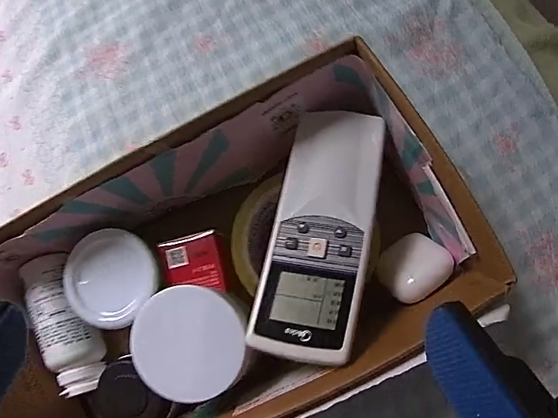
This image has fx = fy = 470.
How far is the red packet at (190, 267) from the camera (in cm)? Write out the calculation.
Real span ≈ 4.6 cm
Edges: (163, 275), (229, 258)
Span in the image = √((229 - 163)² + (275 - 258)²) = 68 px
Depth = focal length · real span / span in the image = 470 · 4.6 / 68 = 31.8 cm
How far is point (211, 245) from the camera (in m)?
0.311
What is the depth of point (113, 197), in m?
0.307
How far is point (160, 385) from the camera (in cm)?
24.9
